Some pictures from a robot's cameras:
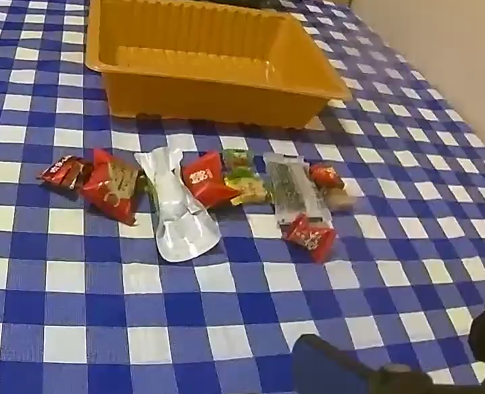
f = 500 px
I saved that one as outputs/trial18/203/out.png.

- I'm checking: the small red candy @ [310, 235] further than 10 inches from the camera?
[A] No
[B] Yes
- B
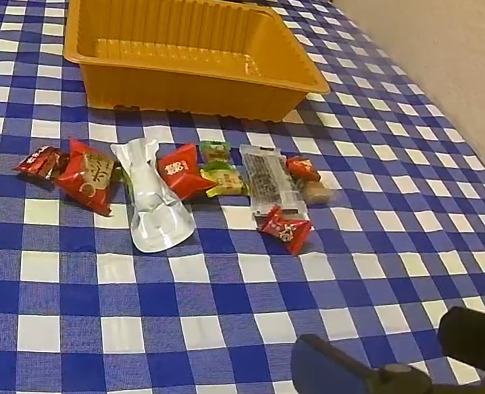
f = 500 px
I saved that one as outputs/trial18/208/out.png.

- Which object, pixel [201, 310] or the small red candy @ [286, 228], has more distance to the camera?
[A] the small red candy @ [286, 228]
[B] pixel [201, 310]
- A
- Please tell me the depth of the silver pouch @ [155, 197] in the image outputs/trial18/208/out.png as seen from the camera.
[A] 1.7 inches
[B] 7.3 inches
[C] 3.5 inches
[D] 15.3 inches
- D
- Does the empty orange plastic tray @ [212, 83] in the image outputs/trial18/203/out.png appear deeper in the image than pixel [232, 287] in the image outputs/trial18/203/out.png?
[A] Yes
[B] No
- A
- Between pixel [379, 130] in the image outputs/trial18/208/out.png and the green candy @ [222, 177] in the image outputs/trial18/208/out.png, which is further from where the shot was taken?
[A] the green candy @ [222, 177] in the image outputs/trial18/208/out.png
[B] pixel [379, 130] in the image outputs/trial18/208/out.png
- B
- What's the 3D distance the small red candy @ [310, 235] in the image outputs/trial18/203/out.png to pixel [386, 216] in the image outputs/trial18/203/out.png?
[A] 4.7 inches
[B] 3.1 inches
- A
